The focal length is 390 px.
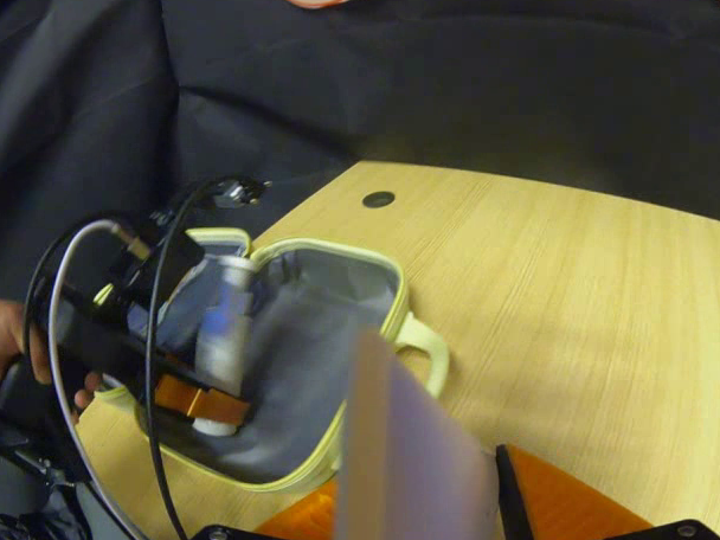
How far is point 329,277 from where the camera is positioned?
1.479ft

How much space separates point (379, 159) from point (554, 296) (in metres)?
0.464

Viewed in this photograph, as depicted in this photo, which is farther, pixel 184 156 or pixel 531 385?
pixel 184 156

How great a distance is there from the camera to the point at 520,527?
7.5cm

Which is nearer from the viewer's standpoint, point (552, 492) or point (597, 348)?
point (552, 492)

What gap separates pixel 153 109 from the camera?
2.062 feet

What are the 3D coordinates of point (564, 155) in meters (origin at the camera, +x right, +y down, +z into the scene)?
(0.285, -0.195, 0.471)

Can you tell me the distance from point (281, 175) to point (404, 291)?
51.1 centimetres

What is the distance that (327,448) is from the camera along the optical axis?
0.247 metres

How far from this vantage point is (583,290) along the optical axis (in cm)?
36.3

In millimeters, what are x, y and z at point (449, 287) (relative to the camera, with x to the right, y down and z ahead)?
(102, 22, 426)

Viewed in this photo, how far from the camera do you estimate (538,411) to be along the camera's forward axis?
28.0cm

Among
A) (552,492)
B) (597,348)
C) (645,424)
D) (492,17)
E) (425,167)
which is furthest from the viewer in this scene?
(425,167)

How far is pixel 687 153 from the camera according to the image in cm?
33.7

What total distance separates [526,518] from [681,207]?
22.29 inches

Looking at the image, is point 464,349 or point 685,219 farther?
point 685,219

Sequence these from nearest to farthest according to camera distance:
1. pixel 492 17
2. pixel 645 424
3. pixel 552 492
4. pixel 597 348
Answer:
pixel 552 492 < pixel 645 424 < pixel 597 348 < pixel 492 17

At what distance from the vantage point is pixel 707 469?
0.560 ft

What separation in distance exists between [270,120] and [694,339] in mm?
792

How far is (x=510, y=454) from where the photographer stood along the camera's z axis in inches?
4.80

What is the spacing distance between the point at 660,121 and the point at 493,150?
0.862ft

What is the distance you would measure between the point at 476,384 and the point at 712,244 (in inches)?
15.63

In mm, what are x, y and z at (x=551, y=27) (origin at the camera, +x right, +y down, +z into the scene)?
(201, -336, 323)
